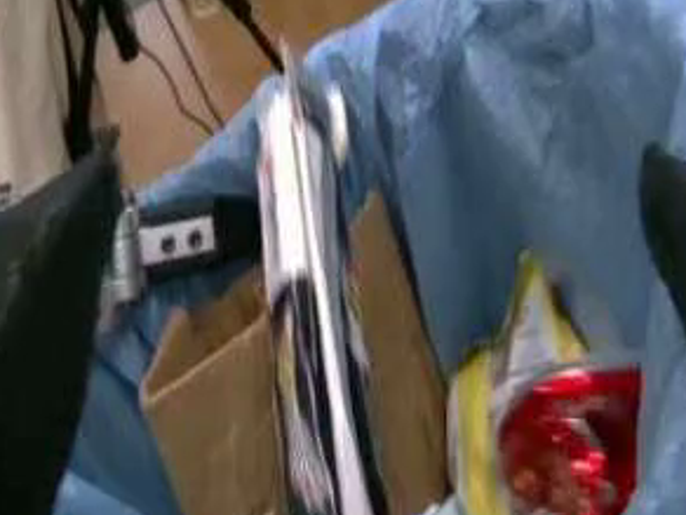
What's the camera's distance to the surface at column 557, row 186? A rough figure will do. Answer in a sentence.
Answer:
The surface at column 557, row 186 sits 251 mm from the camera.
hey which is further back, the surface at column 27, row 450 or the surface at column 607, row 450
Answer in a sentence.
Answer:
Comparing the surface at column 27, row 450 with the surface at column 607, row 450, the object at greater depth is the surface at column 607, row 450.
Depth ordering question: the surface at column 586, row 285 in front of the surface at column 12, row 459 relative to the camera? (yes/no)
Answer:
No.
